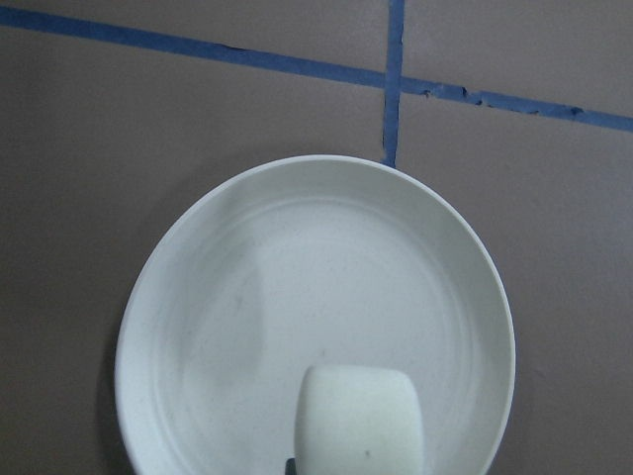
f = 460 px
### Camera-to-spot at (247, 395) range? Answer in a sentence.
The spot at (247, 395) has a depth from the camera of 24 centimeters.

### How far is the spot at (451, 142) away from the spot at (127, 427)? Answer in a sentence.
The distance of the spot at (451, 142) from the spot at (127, 427) is about 24 centimeters.

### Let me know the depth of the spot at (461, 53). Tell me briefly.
The spot at (461, 53) is at a depth of 30 centimeters.

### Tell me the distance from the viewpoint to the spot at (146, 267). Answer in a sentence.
Along the camera's viewing axis, the spot at (146, 267) is 21 centimeters out.

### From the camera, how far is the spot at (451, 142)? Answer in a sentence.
Measured from the camera, the spot at (451, 142) is 29 centimeters away.

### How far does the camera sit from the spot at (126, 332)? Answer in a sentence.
The distance from the camera to the spot at (126, 332) is 21 centimeters.

